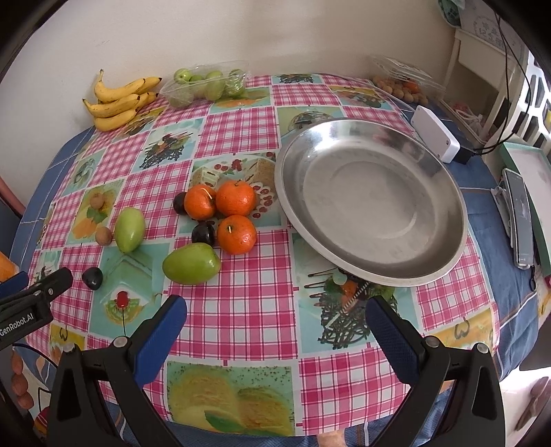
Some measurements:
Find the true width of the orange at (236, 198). About 3.9 cm
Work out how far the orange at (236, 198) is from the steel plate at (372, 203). About 14.7 cm
